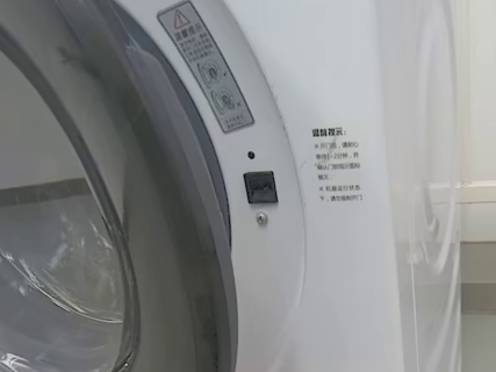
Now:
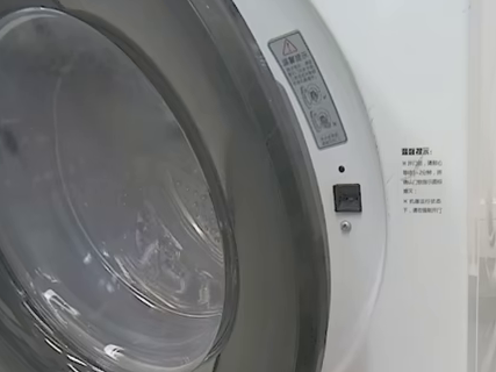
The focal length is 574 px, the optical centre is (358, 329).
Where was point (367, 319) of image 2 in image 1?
[293, 318]
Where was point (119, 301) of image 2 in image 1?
[32, 307]
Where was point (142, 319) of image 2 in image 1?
[56, 326]
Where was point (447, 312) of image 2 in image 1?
[378, 307]
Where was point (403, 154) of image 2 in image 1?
[314, 135]
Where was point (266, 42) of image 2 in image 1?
[153, 14]
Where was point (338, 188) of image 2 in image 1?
[249, 177]
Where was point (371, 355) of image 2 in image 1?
[300, 357]
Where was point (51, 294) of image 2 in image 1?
out of view
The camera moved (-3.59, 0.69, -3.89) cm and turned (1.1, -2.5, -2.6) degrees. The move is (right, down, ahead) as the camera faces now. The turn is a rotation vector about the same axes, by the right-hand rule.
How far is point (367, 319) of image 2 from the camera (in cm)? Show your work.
Same point in image 1: (293, 318)
Lens distortion: small
Without the rotation = (293, 318) rotated by (-1.1, 2.5, 2.6) degrees = (319, 327)
Shift in x = 319 - 367 = -48 px
Pixels from centre = 319 - 358 = -39 px
Depth = (focal length × move right - pixels from centre × move ahead) / shift = (574 × (-3.59) - (-39) × (-3.89)) / (-48) = (-2060.66 - 151.71) / (-48) = -2212.37 / (-48) = 46.1 cm
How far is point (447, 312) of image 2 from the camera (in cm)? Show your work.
Same point in image 1: (378, 307)
Lens distortion: small
Without the rotation = (378, 307) rotated by (-1.1, 2.5, 2.6) degrees = (404, 319)
Shift in x = 404 - 447 = -43 px
Pixels from centre = 404 - 358 = 46 px
Depth = (focal length × move right - pixels from centre × move ahead) / shift = (574 × (-3.59) - 46 × (-3.89)) / (-43) = (-2060.66 - (-178.94)) / (-43) = -1881.72 / (-43) = 43.8 cm
